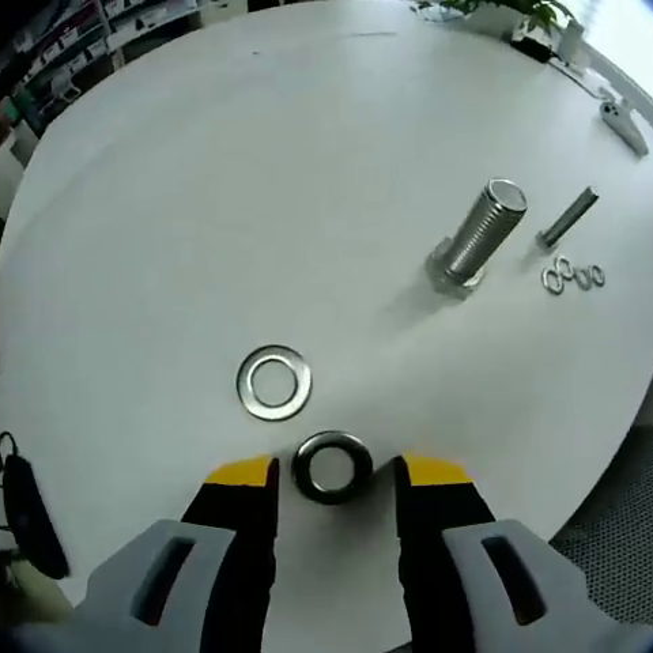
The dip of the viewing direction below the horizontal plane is 73 degrees.
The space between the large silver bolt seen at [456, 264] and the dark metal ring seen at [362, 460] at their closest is 8.8cm.
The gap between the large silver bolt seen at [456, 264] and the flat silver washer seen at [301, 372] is 8.0cm.
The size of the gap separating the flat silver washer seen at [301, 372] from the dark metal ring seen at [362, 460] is 1.3cm.
